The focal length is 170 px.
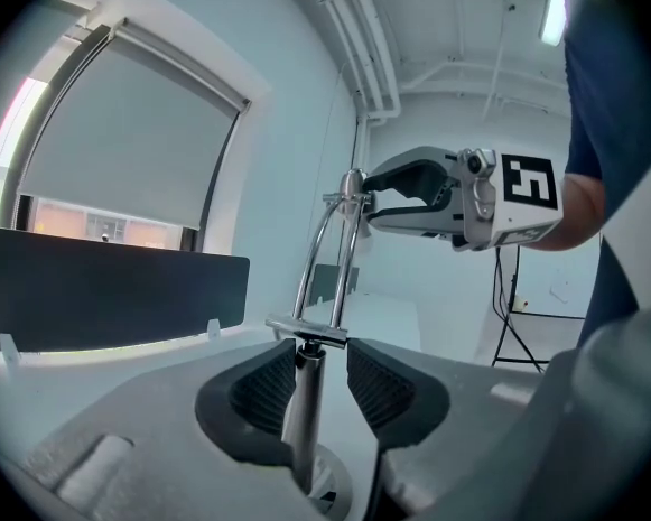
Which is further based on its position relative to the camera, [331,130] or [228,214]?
[331,130]

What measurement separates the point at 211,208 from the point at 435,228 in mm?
820

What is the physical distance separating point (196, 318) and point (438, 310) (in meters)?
1.787

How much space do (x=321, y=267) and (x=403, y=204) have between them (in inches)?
46.25

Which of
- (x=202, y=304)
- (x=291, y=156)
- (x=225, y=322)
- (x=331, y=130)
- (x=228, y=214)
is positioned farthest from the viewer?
(x=331, y=130)

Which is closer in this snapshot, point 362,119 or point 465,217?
point 465,217

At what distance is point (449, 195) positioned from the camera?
0.488 feet

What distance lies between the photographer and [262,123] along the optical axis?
0.576 meters

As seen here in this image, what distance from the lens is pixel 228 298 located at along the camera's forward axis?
488 mm

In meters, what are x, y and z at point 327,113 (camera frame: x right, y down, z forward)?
(0.011, -1.081, 1.009)

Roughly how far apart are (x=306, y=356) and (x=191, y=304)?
0.449 meters

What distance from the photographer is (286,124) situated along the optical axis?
0.694 m

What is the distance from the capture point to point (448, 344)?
133.7 centimetres

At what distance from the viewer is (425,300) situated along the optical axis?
57.34 inches

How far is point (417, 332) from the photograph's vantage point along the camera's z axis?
2.453 ft

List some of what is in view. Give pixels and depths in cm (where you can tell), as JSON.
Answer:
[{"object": "stand", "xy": [510, 321]}, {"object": "short post", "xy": [301, 405], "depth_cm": 11.2}]

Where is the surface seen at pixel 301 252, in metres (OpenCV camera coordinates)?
(-0.138, -0.046, 0.980)

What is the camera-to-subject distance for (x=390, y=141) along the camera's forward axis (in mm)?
1635
